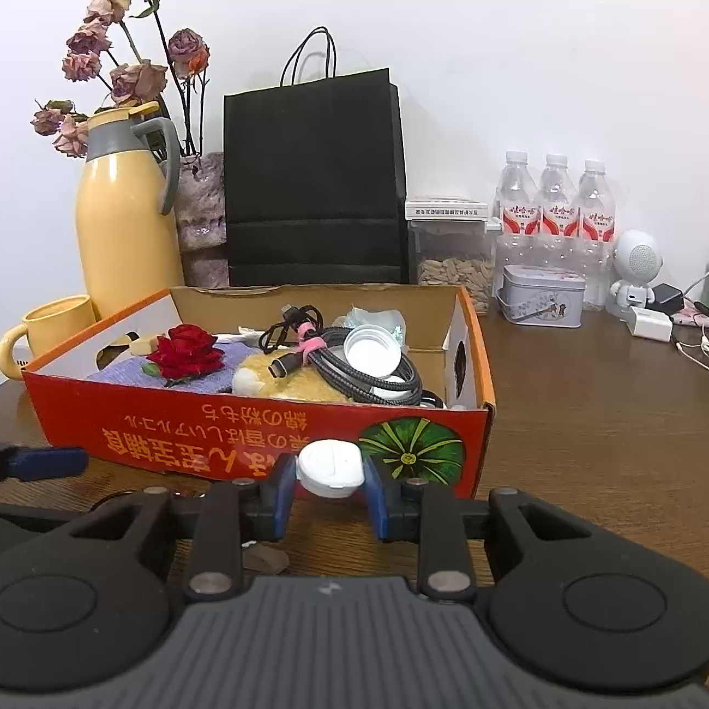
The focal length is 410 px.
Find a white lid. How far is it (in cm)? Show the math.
Pixel: (372, 349)
Opposite edges: (347, 337), (399, 363)
Size in the image = sqrt((399 - 347)^2 + (363 - 337)^2) = 58 px
Real size: about 4.3 cm
Depth = focal length * real size / size in the image = 410 * 4.3 / 58 = 30.4 cm
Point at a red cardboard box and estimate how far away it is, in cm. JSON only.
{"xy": [77, 406], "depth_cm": 24.3}
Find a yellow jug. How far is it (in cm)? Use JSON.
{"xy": [126, 229], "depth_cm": 43.6}
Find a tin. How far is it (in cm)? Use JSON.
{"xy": [541, 294], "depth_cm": 45.7}
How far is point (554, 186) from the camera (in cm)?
48.9
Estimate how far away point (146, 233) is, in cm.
45.2
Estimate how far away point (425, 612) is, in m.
0.049
